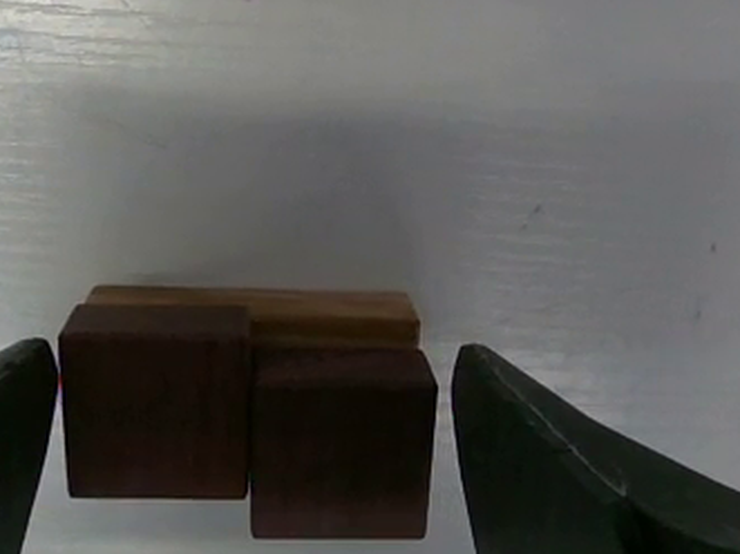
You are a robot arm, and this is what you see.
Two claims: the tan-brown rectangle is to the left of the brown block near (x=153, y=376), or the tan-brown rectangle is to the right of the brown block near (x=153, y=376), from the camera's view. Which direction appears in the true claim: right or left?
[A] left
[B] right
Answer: B
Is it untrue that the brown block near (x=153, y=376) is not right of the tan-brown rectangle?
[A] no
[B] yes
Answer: A
